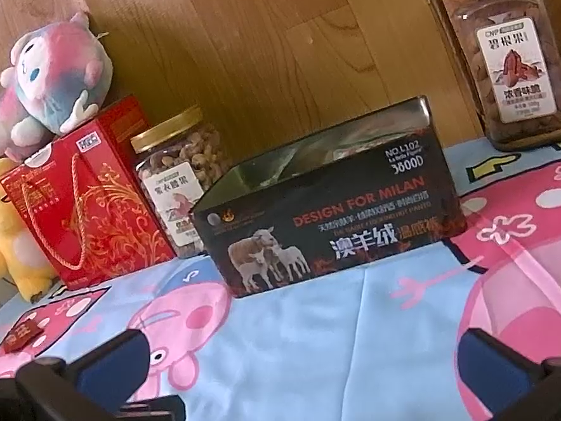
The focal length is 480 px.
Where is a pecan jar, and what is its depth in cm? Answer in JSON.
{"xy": [181, 157], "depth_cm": 50.1}
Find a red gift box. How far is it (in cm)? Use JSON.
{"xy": [76, 192], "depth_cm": 51.6}
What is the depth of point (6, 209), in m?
0.59
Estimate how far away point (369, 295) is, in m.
0.32
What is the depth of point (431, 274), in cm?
30.8
